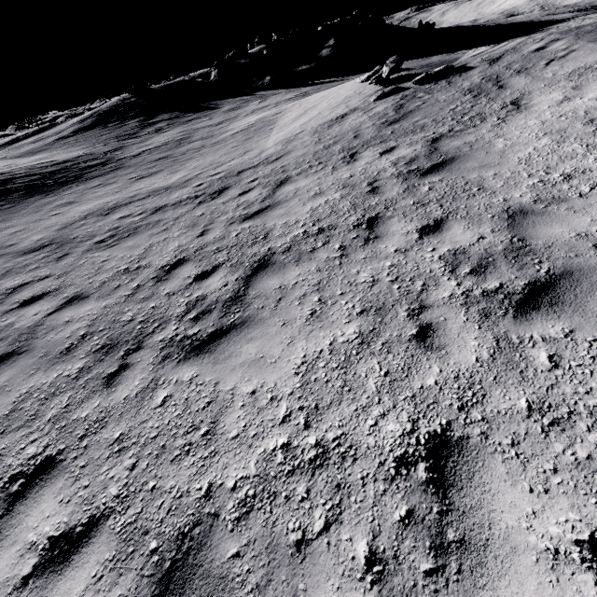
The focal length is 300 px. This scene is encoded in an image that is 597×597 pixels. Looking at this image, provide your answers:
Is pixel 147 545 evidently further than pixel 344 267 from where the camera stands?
No

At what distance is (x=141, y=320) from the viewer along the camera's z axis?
5082 millimetres

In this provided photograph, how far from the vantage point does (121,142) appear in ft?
68.4

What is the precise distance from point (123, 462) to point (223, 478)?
1.21 meters

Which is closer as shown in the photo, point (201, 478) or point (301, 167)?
point (201, 478)

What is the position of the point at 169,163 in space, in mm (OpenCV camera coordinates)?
(-6063, -6325, 14008)

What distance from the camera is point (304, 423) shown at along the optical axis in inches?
115

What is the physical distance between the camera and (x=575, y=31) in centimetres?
916

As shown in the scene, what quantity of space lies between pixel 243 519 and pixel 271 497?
0.26m

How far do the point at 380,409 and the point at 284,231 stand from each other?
424 cm

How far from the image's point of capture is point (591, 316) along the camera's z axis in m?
3.00

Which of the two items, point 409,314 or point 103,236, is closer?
point 409,314

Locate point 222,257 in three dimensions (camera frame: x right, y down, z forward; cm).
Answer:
(-155, -83, 609)

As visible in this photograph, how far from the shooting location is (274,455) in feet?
9.03

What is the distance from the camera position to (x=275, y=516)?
238 cm

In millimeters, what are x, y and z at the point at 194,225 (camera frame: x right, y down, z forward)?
(-2717, -1913, 7797)

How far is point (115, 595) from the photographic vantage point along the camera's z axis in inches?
88.7

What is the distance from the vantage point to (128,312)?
536 cm

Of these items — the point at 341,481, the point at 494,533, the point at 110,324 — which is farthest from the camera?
the point at 110,324

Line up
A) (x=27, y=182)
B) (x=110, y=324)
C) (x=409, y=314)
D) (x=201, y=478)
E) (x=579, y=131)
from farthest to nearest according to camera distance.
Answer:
1. (x=27, y=182)
2. (x=579, y=131)
3. (x=110, y=324)
4. (x=409, y=314)
5. (x=201, y=478)

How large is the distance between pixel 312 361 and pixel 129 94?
42645 mm

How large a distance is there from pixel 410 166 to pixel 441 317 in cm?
471

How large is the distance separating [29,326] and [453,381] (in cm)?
725
